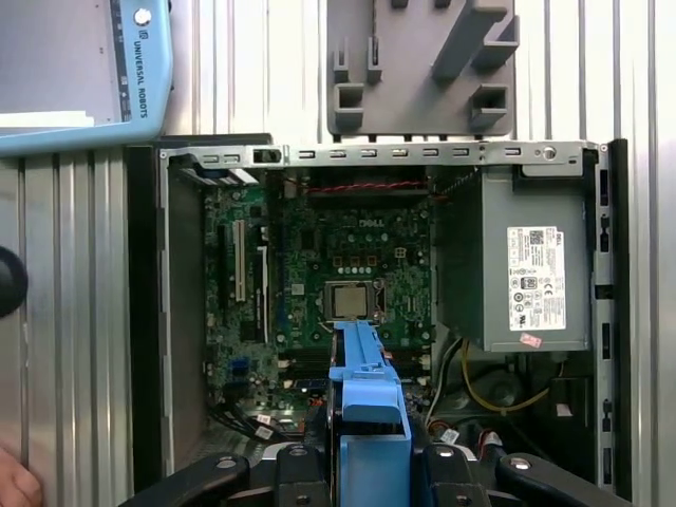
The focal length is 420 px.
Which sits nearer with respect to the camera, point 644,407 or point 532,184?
point 532,184

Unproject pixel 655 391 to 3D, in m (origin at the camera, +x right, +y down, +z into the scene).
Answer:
(0.358, 0.150, 0.466)

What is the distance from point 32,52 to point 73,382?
1.185 feet

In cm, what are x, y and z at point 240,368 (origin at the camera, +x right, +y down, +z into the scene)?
(-10.4, 11.7, 44.5)

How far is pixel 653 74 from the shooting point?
0.47m

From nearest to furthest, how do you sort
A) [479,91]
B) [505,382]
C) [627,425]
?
[627,425], [479,91], [505,382]

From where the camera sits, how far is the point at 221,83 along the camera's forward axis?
0.46 metres

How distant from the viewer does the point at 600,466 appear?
0.30 metres

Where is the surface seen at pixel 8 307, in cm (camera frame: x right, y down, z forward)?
(-36.9, 5.6, 46.3)

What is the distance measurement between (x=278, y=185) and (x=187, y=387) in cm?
20.8

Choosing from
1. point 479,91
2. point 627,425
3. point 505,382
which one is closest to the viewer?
point 627,425

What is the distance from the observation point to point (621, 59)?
1.532 ft

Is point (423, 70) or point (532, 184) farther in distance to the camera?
point (423, 70)

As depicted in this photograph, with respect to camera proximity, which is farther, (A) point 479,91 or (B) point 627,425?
(A) point 479,91

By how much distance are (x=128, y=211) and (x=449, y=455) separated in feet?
0.88

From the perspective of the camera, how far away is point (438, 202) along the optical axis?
44.3cm

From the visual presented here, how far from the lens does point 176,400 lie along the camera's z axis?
1.057 ft

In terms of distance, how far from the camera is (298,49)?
1.523 feet

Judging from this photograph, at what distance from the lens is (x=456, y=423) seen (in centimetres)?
44.3

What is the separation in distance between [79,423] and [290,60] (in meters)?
0.47

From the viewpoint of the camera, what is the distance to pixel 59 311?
46.7 centimetres

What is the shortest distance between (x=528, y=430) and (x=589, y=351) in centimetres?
16.2

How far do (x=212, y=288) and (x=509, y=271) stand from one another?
11.74 inches
